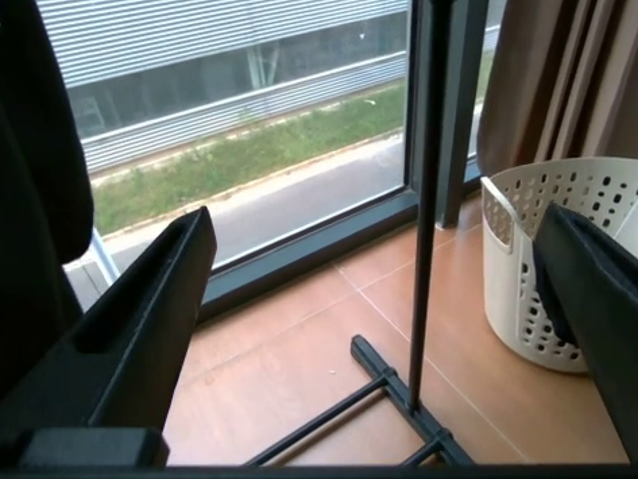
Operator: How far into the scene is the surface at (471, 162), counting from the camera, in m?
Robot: Its depth is about 1.437 metres.
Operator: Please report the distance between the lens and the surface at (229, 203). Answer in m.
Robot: Around 1.083 metres.
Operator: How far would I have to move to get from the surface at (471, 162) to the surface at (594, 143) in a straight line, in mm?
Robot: Roughly 401 millimetres in a straight line.
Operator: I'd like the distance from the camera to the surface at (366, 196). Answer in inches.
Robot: I'd estimate 53.1 inches.
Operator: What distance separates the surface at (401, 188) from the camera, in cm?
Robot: Approximately 138.7 centimetres.
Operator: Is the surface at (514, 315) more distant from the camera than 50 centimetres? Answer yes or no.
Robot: Yes
